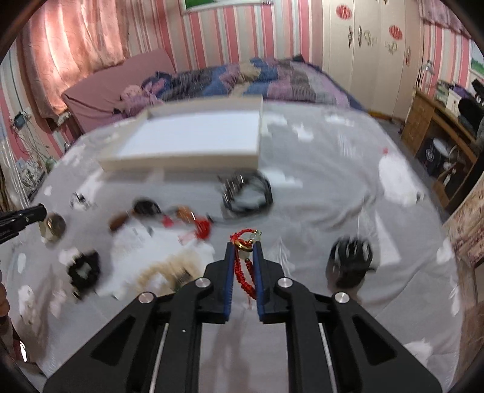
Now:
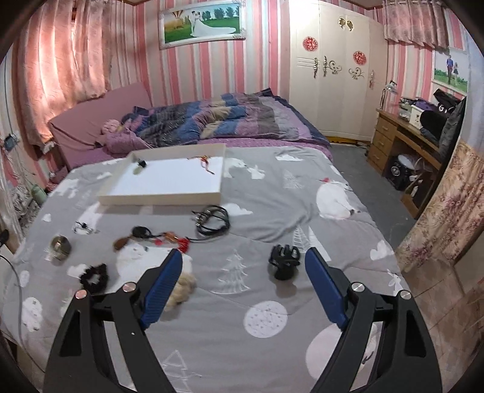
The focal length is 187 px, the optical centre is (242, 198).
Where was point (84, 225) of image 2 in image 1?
[81, 198]
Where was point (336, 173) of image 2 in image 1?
[391, 144]
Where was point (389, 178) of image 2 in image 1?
[423, 162]
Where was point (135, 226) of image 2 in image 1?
[138, 198]
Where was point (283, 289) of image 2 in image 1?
hidden
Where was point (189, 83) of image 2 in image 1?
[214, 47]
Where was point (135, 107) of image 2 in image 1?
[157, 72]
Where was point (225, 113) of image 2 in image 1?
[254, 74]
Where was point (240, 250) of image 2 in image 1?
[287, 240]
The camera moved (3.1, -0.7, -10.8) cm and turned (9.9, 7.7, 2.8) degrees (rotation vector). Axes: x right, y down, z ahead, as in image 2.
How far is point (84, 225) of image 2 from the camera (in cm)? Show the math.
Match in image 1: (81, 198)
Lens distortion: too large to triangulate
Estimated depth ≈ 32.4 cm
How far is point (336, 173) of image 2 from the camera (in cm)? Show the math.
Match in image 1: (391, 144)
Lens distortion: too large to triangulate
Estimated depth ≈ 49.0 cm
